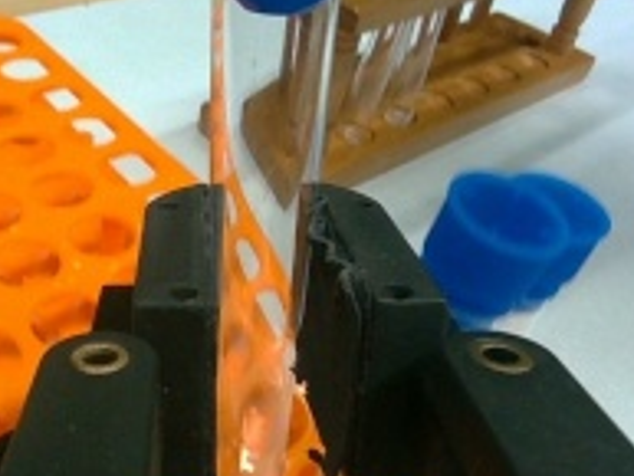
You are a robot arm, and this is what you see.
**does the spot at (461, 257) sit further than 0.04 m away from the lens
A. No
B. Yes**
B.

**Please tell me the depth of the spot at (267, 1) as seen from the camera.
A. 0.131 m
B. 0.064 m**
B.

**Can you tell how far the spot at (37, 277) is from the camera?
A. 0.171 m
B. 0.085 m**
A.

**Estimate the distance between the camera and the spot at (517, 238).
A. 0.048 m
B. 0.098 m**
B.

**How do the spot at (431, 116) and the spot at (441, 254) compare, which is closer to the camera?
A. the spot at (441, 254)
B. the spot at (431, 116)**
A.

